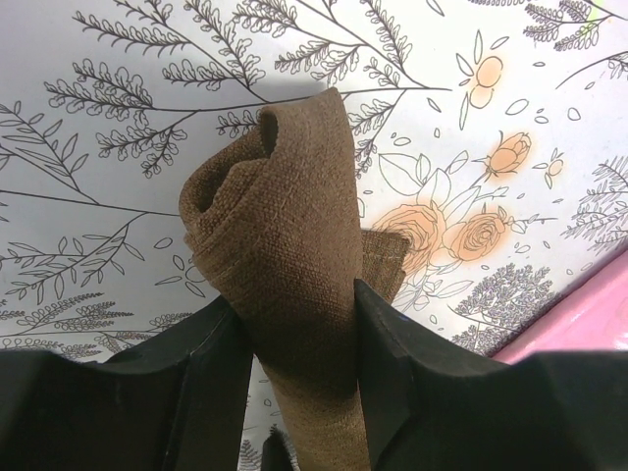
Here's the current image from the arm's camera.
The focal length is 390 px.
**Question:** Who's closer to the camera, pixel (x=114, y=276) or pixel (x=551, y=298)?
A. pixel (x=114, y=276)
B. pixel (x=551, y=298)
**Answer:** A

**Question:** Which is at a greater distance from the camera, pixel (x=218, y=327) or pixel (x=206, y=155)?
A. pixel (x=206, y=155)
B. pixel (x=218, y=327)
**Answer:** A

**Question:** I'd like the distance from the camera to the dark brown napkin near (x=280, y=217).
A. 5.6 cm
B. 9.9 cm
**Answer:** B

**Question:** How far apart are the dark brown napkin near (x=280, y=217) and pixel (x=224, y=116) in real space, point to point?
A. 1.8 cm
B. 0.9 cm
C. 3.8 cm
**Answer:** C

